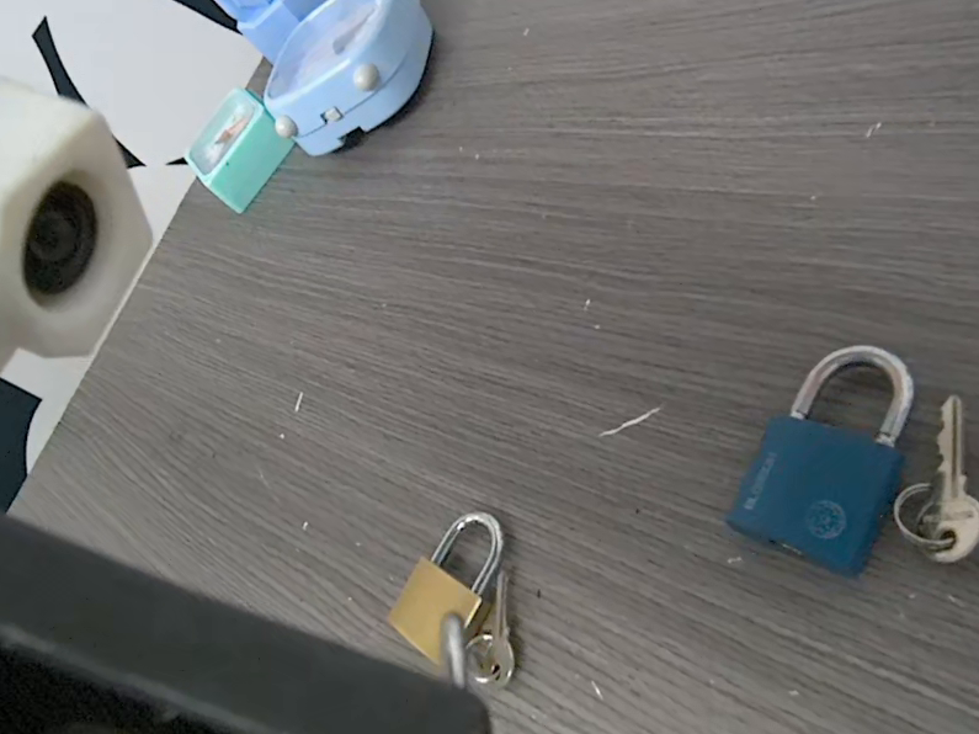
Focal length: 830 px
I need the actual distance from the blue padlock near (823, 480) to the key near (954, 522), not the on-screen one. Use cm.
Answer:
approx. 3.3 cm
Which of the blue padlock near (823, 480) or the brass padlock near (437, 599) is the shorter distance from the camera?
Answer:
the blue padlock
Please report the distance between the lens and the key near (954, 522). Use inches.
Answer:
approx. 8.4 in
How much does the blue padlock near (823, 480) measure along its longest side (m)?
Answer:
approx. 0.064 m
